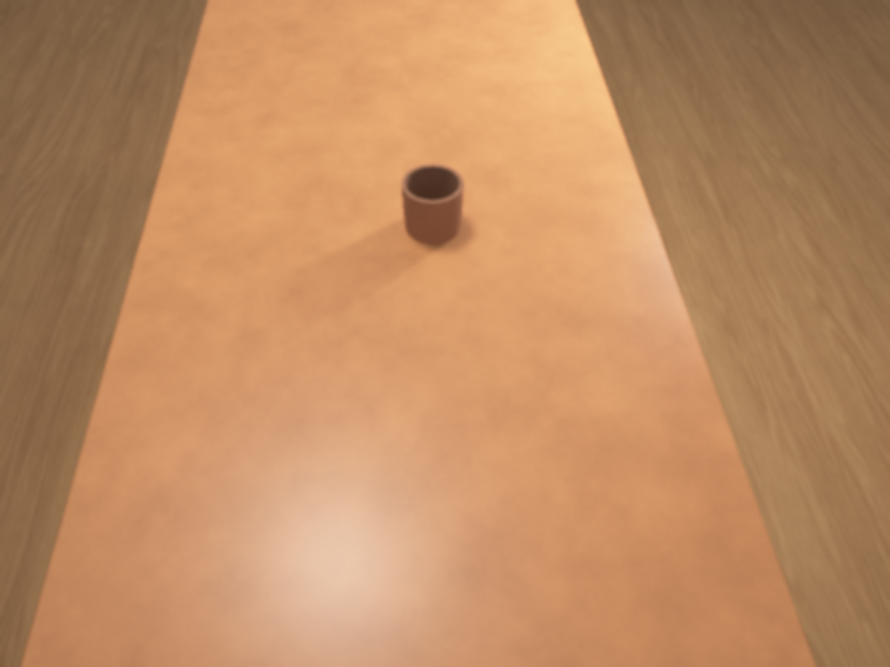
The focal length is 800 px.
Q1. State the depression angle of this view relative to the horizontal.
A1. about 49 degrees

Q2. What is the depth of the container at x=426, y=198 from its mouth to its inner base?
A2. about 5 centimeters

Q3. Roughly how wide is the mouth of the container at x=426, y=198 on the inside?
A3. about 6 centimeters

